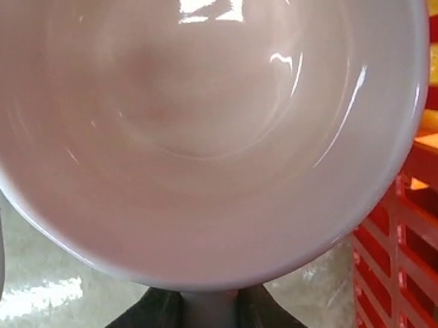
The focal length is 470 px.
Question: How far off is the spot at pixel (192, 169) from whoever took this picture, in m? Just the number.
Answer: 0.128

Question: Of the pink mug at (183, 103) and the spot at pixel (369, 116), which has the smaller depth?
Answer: spot at pixel (369, 116)

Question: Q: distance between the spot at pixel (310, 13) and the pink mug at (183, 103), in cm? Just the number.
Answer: 3.9

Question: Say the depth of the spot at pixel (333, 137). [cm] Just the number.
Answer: 11.3

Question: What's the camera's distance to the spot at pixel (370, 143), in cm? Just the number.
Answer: 10.1

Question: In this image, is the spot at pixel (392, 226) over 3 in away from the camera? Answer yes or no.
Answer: yes

